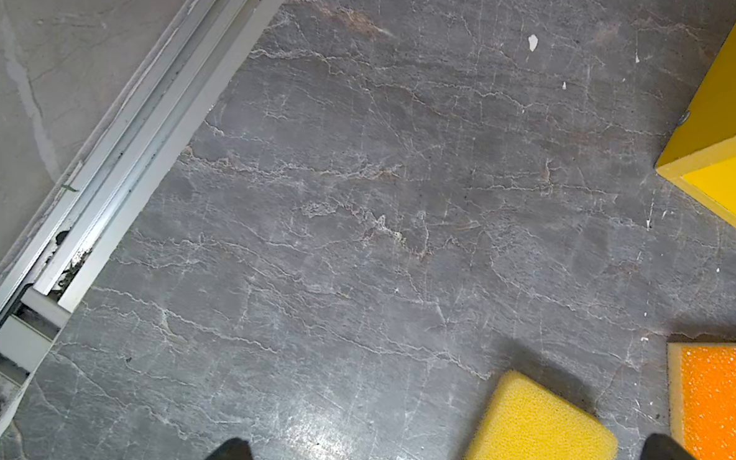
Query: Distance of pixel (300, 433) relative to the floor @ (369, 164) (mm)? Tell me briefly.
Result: Roughly 157 mm.
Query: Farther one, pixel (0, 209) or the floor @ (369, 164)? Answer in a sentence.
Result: I'd go with pixel (0, 209).
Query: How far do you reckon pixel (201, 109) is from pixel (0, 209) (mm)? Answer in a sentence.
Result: I get 151 mm.
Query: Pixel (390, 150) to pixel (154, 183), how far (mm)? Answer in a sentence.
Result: They're about 145 mm apart.
